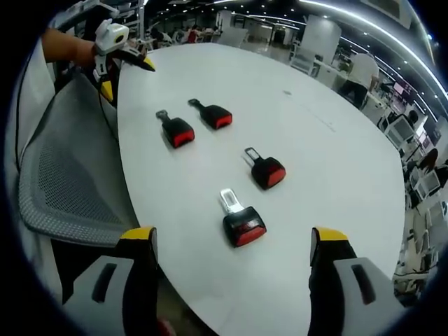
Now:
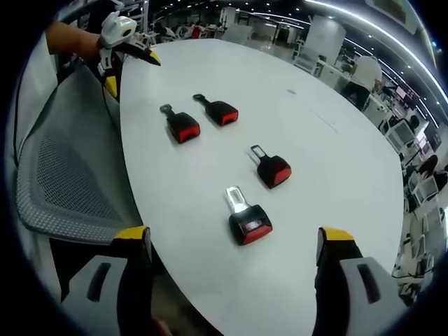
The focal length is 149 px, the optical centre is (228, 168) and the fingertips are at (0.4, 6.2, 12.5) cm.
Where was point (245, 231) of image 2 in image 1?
[239, 233]
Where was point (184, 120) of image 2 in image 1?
[179, 125]
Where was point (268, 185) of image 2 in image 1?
[262, 186]
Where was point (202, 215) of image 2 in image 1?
[197, 218]
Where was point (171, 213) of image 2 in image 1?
[167, 215]
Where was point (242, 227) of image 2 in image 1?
[237, 228]
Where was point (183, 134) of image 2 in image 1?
[178, 138]
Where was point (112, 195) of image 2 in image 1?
[110, 200]
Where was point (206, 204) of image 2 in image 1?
[201, 206]
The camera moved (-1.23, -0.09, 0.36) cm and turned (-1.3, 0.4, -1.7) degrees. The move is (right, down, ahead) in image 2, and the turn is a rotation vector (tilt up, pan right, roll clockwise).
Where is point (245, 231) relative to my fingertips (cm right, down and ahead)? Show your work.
Same point in image 1: (239, 233)
Lens distortion: small
Without the rotation = (239, 233) rotated by (1.3, -0.4, 1.7) degrees = (236, 229)
Disparity in x = 236 - 245 = -9 px, too small to triangulate
Estimated depth ≈ 18.6 cm
Right of the camera ≈ 2.3 cm
Down from the camera ≈ 8.6 cm
Offset = (right, down, depth) - fingertips = (2.3, 8.6, 18.6) - (0.4, 6.2, 12.5) = (1.9, 2.4, 6.1) cm
Would the fingertips close on that exact spot? no
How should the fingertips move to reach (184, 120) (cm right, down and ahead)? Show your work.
Same point in image 1: (179, 125)
Lens distortion: small
Without the rotation = (179, 125) rotated by (1.3, -0.4, 1.7) degrees = (179, 120)
Disparity in x = 179 - 184 = -5 px, too small to triangulate
Estimated depth ≈ 28.5 cm
Right of the camera ≈ -9.0 cm
Down from the camera ≈ -9.7 cm
Offset = (right, down, depth) - fingertips = (-9.0, -9.7, 28.5) - (0.4, 6.2, 12.5) = (-9.4, -15.9, 16.0) cm
Would the fingertips close on that exact spot? no
